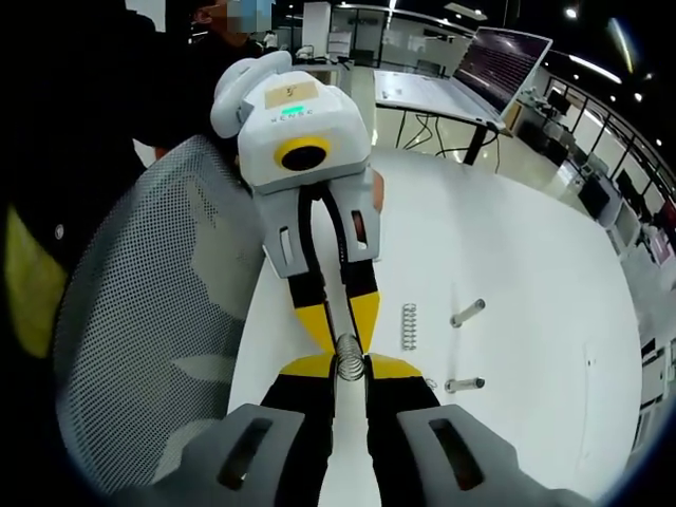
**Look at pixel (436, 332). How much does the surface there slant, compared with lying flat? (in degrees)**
0

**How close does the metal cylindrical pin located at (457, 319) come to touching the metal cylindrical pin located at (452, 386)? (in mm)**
62

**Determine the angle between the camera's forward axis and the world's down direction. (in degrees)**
35

